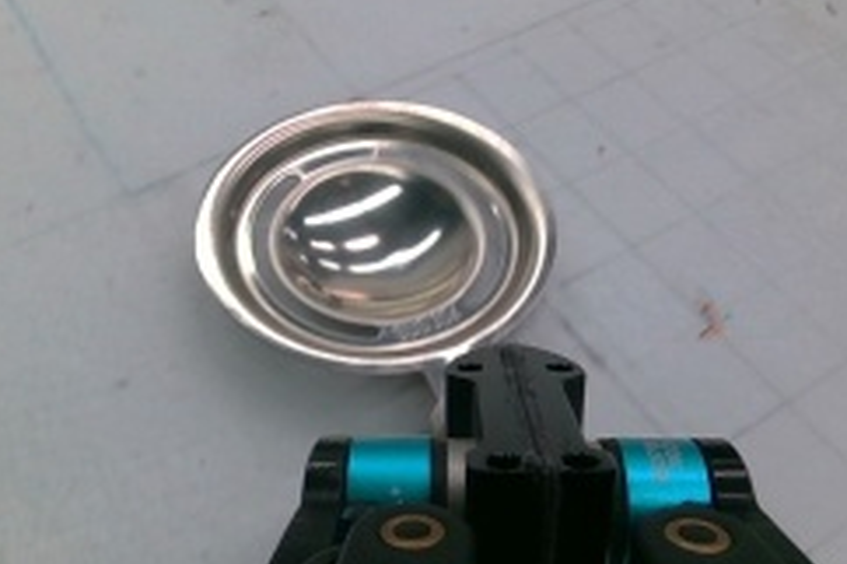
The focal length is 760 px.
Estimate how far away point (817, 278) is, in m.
0.167
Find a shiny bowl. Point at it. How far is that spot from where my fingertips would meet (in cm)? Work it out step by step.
Where the fingertips would meet: pixel (499, 425), depth ≈ 11.4 cm
Shiny bowl: pixel (376, 222), depth ≈ 17.5 cm
Ahead = object depth - fingertip depth = 17.5 - 11.4 = 6.1 cm
Right of the fingertips ≈ -2.3 cm
Down from the fingertips ≈ -4.3 cm
Distance = √(ahead² + right² + down²) = √(6.1² + (-2.3)² + (-4.3)²) = 7.8 cm
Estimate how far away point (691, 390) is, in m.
0.152
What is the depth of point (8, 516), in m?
0.138
